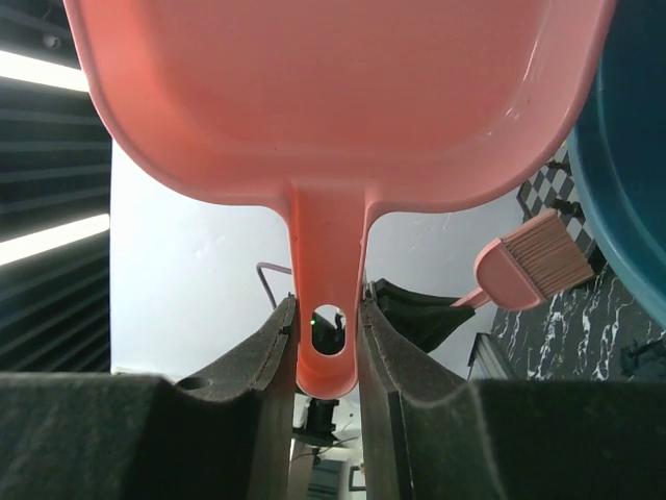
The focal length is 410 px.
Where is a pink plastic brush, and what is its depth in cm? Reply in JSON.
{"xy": [535, 263], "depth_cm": 47.4}
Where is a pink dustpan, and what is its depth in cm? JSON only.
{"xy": [338, 114], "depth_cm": 13.6}
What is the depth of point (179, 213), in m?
1.00
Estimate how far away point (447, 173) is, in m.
0.13
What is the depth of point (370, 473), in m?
0.10
